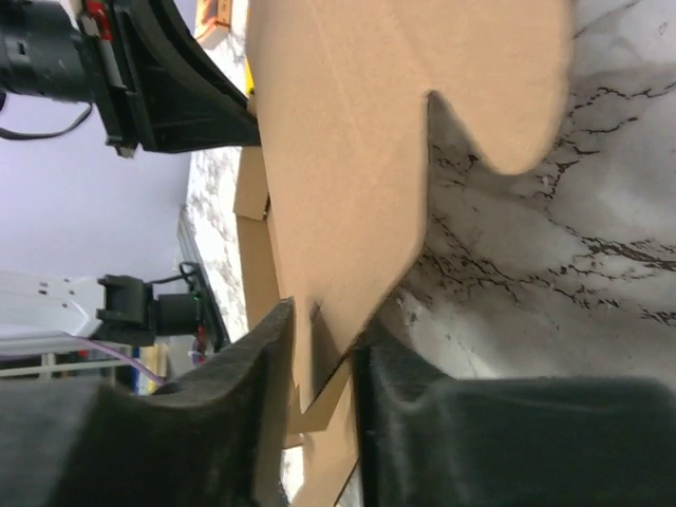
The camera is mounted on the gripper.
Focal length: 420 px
<question>Camera distance of the surface at (379,255) (centimetres)?</question>
<answer>About 10.1 centimetres</answer>
<question>Distance of the surface at (228,398) relative to the surface at (3,226) (centimetres)?</question>
<answer>About 85.9 centimetres</answer>
<question>For this image, is the camera closer to the surface at (228,398) or not, when compared with the surface at (548,458)? Return a boolean.</question>
<answer>False</answer>
<question>Is it the case that the surface at (118,280) is closer to the camera than the surface at (3,226)? Return a boolean.</question>
<answer>True</answer>
<question>how far the surface at (144,237) from the surface at (118,280)
(Unit: centimetres)</question>
<answer>About 29.4 centimetres</answer>
<question>Give me the direct distance from the surface at (88,156) to the surface at (548,458). (Unit: centimetres)</question>
<answer>About 83.5 centimetres</answer>
<question>The surface at (88,156) further away than the surface at (144,237)? Return a boolean.</question>
<answer>False</answer>
